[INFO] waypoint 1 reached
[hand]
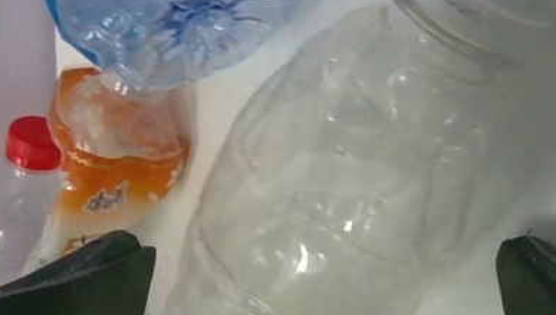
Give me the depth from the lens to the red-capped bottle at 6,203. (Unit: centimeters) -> 38.1 cm
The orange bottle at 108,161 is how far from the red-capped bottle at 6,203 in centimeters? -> 16.9 cm
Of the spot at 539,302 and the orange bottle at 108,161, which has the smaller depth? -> the spot at 539,302
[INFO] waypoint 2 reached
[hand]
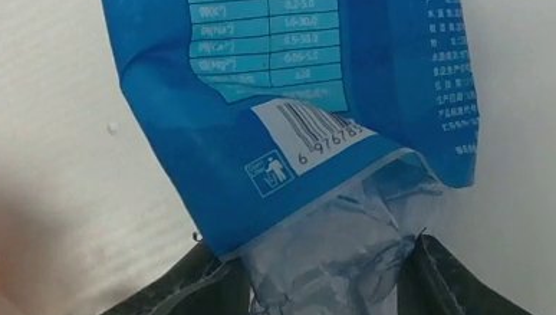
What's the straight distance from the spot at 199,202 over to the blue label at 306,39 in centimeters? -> 3.6 cm
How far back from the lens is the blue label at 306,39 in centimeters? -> 11.8 cm
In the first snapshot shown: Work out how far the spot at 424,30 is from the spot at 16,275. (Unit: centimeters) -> 34.1 cm
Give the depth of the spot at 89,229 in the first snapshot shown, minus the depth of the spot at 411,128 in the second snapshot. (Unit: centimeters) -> 13.8 cm
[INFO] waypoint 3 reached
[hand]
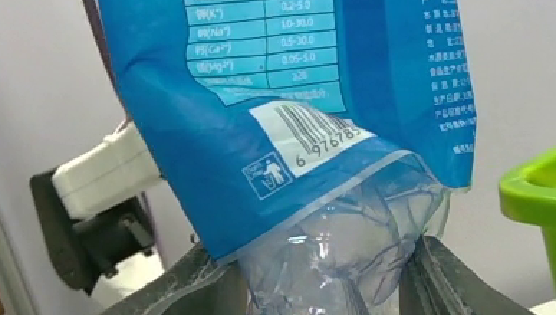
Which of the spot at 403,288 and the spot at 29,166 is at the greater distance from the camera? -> the spot at 29,166
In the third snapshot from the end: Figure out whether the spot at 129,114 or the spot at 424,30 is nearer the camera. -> the spot at 424,30
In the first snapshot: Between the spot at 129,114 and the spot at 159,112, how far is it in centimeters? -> 1.1 cm
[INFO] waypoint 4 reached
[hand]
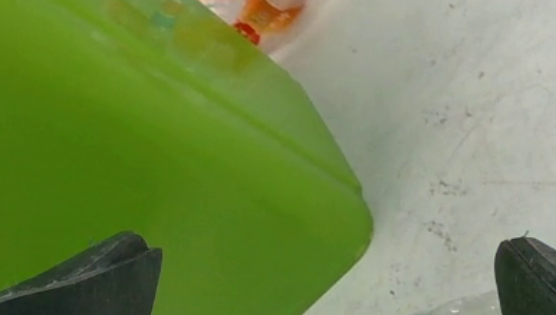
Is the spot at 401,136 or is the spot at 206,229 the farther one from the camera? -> the spot at 401,136
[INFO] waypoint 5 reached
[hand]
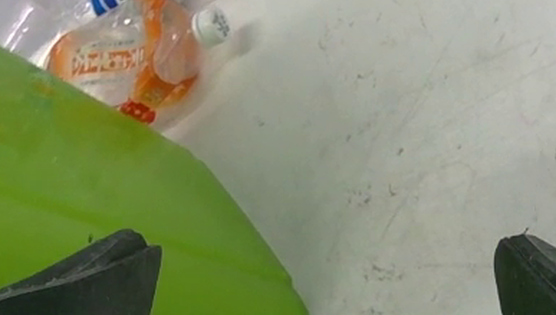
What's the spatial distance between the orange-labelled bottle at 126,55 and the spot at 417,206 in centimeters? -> 30.1 cm
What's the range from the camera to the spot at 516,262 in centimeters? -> 13.0 cm
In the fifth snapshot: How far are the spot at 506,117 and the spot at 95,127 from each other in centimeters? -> 26.0 cm
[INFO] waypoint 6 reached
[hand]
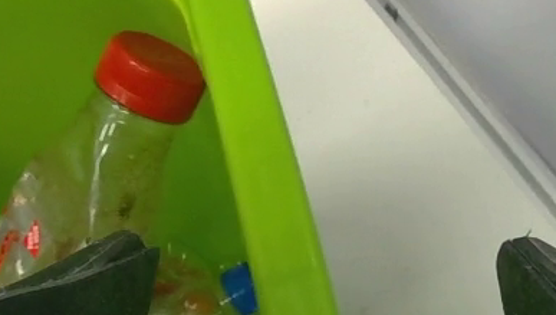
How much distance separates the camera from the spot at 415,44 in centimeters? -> 65.9 cm
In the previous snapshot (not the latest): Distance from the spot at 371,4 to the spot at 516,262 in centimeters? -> 38.1 cm
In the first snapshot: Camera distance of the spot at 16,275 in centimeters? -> 38.7 cm
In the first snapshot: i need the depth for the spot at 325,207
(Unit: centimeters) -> 14.0 cm
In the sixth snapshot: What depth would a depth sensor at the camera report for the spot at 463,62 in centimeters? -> 64.8 cm
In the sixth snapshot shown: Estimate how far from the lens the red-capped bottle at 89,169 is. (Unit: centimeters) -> 24.8 cm
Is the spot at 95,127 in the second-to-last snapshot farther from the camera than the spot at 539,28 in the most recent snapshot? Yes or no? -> no
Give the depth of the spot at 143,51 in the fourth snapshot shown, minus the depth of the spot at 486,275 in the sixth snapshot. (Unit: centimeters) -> -19.9 cm
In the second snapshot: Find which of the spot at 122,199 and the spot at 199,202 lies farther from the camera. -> the spot at 122,199
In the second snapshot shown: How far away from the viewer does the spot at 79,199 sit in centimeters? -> 17.8 cm
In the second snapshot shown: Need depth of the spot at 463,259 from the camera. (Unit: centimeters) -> 17.0 cm
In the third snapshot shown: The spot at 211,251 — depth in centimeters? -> 11.6 cm
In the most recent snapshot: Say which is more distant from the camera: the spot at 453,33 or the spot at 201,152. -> the spot at 453,33
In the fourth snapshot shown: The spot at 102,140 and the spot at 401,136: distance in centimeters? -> 23.3 cm
